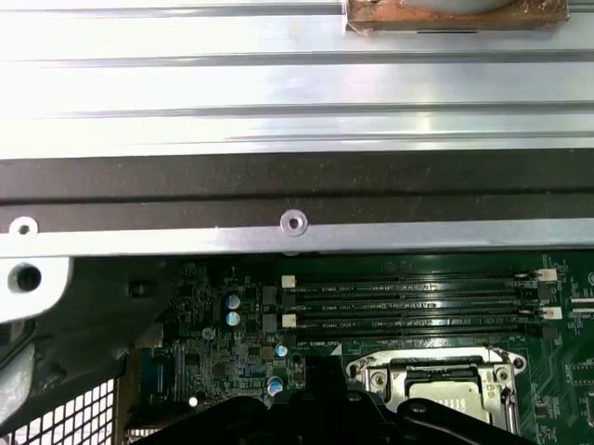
> Please report the distance between the lens and pixel (463, 294). Give it in millimeters.
212 millimeters.
> Please report the distance between the lens and pixel (37, 282). Give it in millimeters.
71 millimeters.
> Please report the distance between the lens and the slatted table at (297, 83). Give it in millimeters.
257 millimeters.
> Please report the distance between the lens and pixel (224, 223). Give it in millimeters.
67 millimeters.
